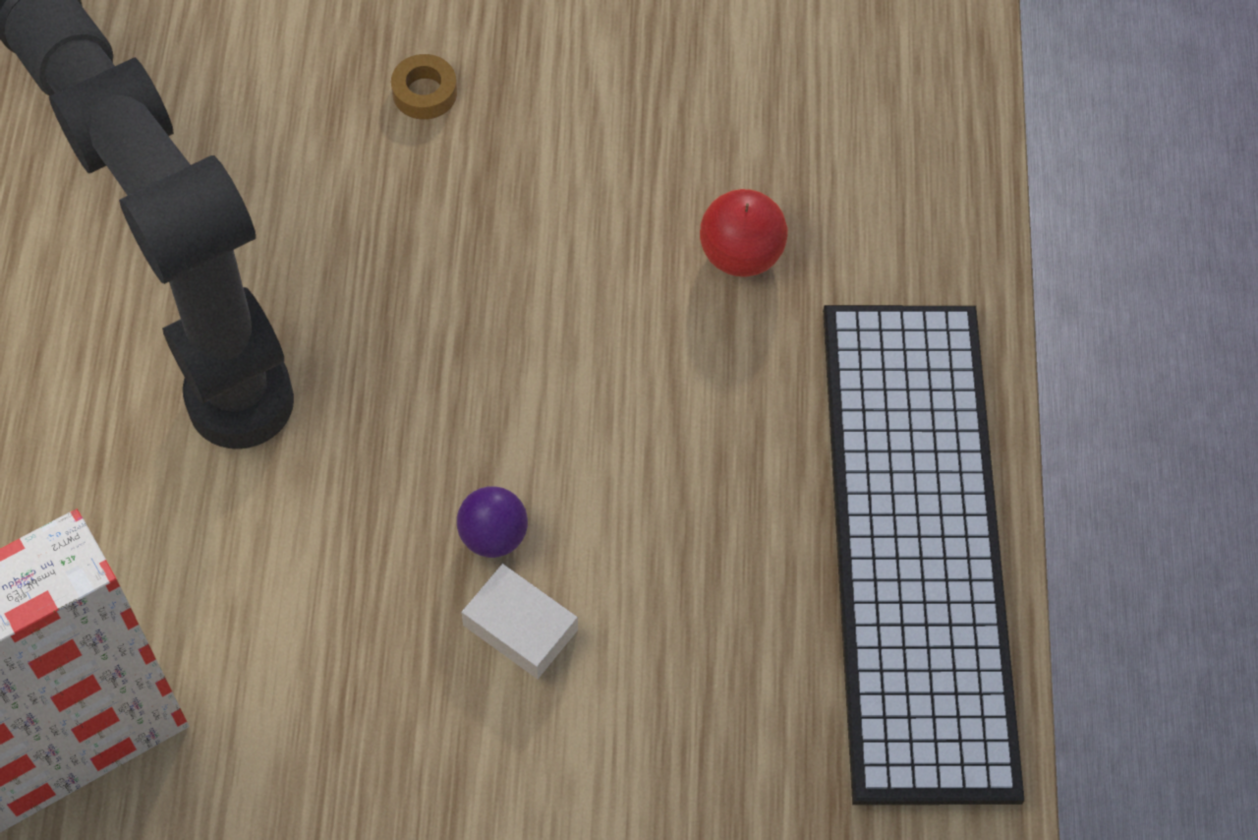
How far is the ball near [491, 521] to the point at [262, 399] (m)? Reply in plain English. Between the ball near [491, 521] and the point at [262, 399], the distance is 0.22 meters.
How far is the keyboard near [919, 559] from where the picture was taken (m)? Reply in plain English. In this image, the depth of the keyboard near [919, 559] is roughly 1.69 meters.
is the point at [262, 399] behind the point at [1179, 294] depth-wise no
